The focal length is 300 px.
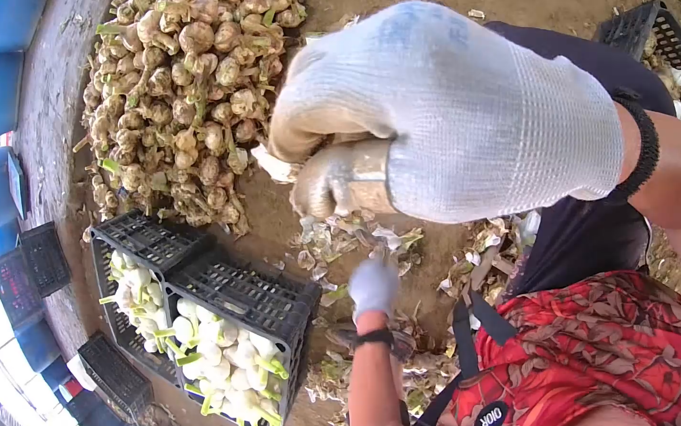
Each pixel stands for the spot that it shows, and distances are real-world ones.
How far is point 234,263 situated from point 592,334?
699 millimetres

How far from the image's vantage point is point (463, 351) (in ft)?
1.29

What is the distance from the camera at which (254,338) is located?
0.51 meters

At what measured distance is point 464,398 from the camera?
236 millimetres

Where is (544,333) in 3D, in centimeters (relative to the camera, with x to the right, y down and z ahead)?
(20.1, 12.8, 22.9)

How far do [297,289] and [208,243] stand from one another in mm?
256

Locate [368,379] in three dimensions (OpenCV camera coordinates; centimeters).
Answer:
(3.1, 22.8, 35.6)

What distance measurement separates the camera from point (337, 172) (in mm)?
95

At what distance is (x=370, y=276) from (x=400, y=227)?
0.14 m

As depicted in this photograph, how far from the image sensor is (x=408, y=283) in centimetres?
64.7

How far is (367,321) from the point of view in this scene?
441 mm

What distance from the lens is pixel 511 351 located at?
25.6cm

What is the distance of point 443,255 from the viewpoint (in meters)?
0.61

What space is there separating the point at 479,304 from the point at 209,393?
0.62 metres

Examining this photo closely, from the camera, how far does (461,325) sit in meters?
0.43

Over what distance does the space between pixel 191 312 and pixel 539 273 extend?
63.0 cm

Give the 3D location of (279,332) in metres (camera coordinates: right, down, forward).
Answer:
(-0.118, 0.221, 0.509)
